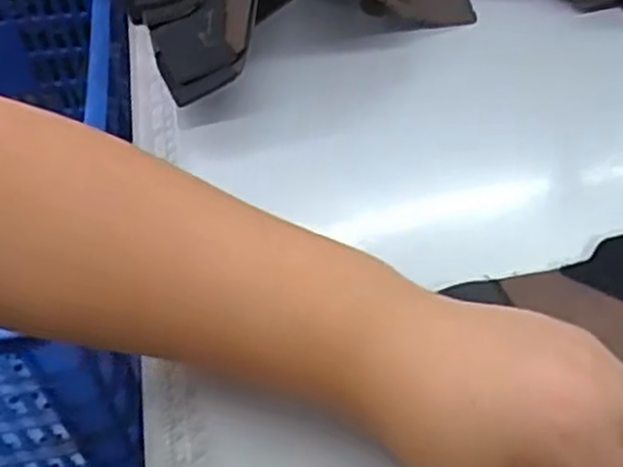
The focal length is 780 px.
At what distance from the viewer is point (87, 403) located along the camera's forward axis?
2.160ft

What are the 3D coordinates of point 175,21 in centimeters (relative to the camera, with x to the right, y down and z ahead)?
(-7.9, -12.3, 44.8)

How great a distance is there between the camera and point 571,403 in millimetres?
249

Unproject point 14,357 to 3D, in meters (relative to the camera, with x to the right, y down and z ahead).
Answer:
(-0.210, 0.086, 0.579)

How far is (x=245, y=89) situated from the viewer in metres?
0.45

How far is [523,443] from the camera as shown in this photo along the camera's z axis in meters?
0.25

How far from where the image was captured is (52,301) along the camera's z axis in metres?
0.29

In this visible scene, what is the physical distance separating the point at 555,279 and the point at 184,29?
0.25m

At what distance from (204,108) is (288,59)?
6.9cm

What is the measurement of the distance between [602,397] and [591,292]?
109 millimetres

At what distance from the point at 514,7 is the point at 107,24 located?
1.569 ft

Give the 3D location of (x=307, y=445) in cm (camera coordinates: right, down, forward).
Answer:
(-0.1, 8.4, 31.9)

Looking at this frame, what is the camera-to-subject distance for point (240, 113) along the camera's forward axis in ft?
1.46

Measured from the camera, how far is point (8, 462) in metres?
0.68

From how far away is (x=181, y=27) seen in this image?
1.459ft

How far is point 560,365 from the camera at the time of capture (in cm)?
25.7

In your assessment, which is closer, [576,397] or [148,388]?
[576,397]

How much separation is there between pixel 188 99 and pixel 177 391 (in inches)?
6.43

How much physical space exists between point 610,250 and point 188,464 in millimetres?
215
